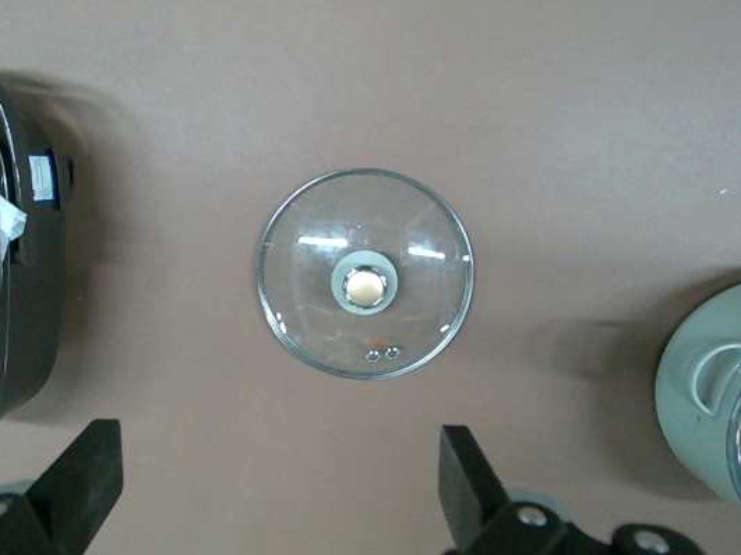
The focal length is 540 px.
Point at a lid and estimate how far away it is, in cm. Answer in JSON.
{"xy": [364, 258], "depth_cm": 56.9}
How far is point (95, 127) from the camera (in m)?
0.608
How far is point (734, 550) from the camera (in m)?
0.621
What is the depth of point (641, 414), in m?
0.607
